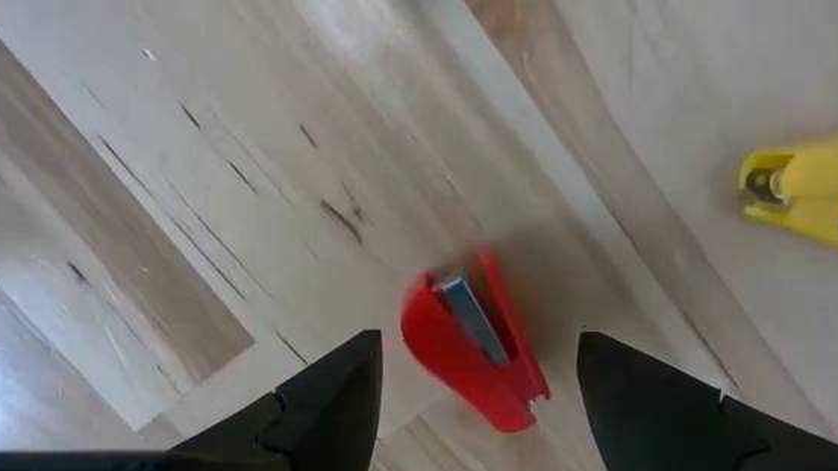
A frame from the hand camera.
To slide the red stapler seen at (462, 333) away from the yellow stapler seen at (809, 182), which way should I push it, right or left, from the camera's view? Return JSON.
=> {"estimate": "left"}
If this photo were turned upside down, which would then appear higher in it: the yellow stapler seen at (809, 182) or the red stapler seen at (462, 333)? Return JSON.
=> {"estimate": "the red stapler"}
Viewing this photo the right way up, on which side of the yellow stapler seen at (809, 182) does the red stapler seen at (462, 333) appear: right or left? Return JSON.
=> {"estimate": "left"}
